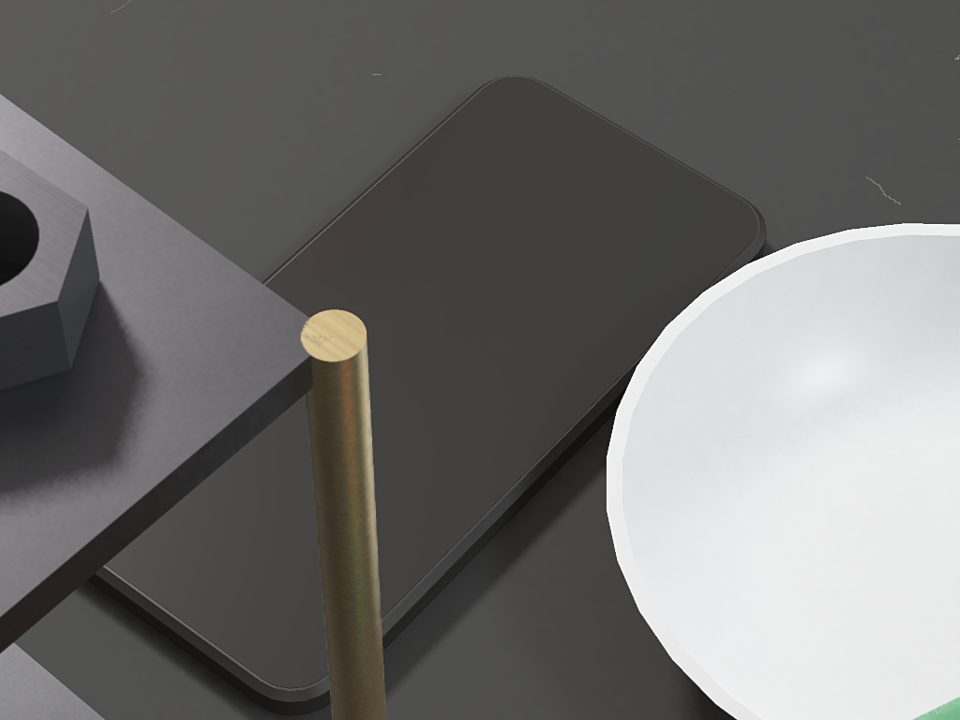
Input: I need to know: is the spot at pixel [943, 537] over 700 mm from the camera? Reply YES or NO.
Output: NO
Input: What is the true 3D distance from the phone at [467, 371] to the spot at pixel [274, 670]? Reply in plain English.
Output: I'd say 79 mm.
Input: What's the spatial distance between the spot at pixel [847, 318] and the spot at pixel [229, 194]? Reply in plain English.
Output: ~137 mm
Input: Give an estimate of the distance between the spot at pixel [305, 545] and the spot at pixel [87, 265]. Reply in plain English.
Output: Estimated: 192 mm.
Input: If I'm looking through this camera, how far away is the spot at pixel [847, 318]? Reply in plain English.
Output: 542 mm or so.
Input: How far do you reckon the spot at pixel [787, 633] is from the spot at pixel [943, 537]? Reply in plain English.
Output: 39 mm or so.
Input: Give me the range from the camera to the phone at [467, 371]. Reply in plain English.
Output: Maybe 543 mm.
